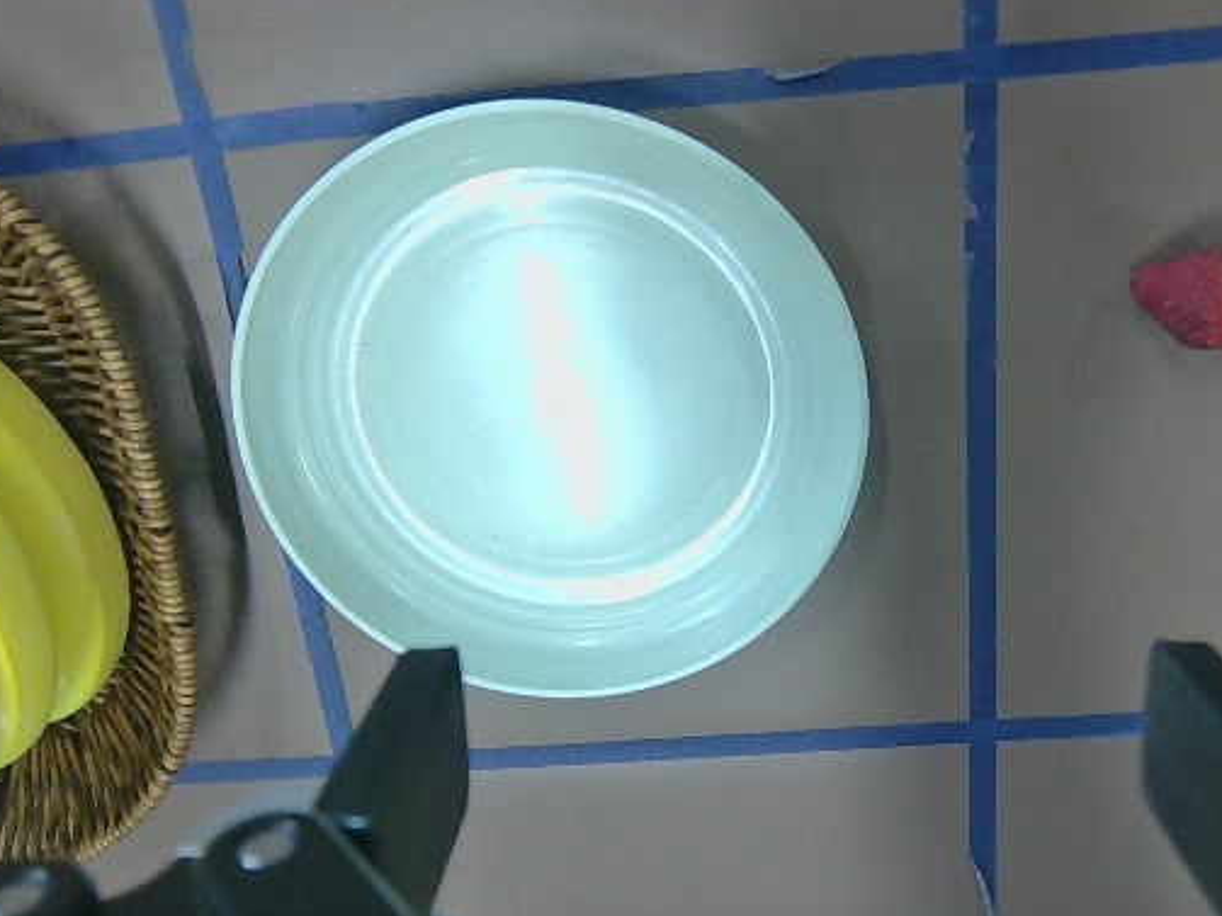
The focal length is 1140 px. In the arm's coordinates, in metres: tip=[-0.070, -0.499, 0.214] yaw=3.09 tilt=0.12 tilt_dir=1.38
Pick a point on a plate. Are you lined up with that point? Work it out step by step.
Plate: at (552, 397)
Spot straight below the gripper: (781, 311)
Gap right in the image ≈ -0.074 m
Gap up in the image ≈ -0.029 m
Image right, in the arm's axes = (cos(yaw), sin(yaw)) = (cos(3.09), sin(3.09)) = (-0.999, 0.052)
Image up, in the arm's axes = (-sin(yaw), cos(yaw)) = (-0.052, -0.999)
Move = gap right · image right + gap up · image up = -0.074 · (-0.999, 0.052) + (-0.029) · (-0.052, -0.999) = (0.075, 0.025) m
Target = tip + move = (-0.070, -0.499) + (0.075, 0.025) = (0.005, -0.474) m
Length of the move = √(0.075² + 0.025²) = 0.079 m
Lined up (within 0.02 m)? 0.079 ≥ 0.02, so no
